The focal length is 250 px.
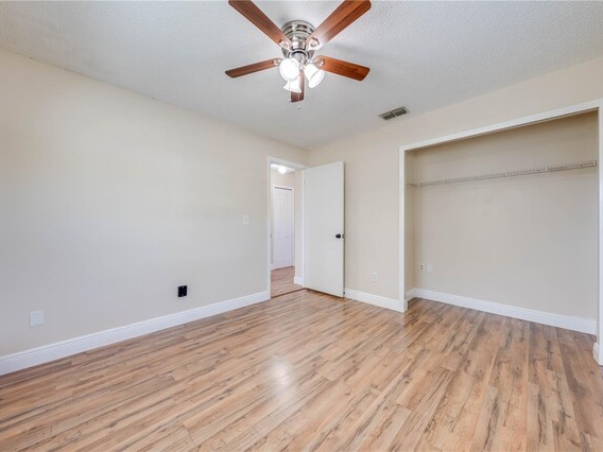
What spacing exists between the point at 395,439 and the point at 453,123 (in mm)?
3007

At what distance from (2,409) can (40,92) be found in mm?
2316

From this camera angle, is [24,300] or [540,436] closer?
[540,436]

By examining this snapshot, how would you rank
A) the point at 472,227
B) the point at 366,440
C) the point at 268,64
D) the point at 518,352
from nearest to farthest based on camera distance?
the point at 366,440 < the point at 268,64 < the point at 518,352 < the point at 472,227

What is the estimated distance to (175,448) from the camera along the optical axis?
131 cm

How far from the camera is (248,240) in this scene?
357cm

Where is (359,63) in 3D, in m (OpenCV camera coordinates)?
(0.49, -1.36, 2.11)

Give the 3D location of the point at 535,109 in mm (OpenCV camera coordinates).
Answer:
(2185, -1085, 2345)

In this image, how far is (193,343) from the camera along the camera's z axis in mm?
2452

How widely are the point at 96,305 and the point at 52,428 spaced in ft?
3.58

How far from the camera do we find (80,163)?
7.41ft

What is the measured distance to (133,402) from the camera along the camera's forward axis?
1653 mm

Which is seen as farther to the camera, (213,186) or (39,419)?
(213,186)

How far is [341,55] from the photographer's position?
2012mm

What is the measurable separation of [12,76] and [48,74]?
223 millimetres

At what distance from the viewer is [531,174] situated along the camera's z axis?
2.92 m

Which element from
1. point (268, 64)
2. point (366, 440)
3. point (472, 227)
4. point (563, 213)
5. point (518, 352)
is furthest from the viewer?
point (472, 227)

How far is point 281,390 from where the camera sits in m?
1.76

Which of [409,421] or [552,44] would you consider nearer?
[409,421]

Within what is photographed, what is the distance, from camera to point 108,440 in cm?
136

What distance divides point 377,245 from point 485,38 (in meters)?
2.39

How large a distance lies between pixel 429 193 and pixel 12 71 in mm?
4574

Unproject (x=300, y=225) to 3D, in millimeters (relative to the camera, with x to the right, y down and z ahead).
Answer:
(-7, -10, 4742)
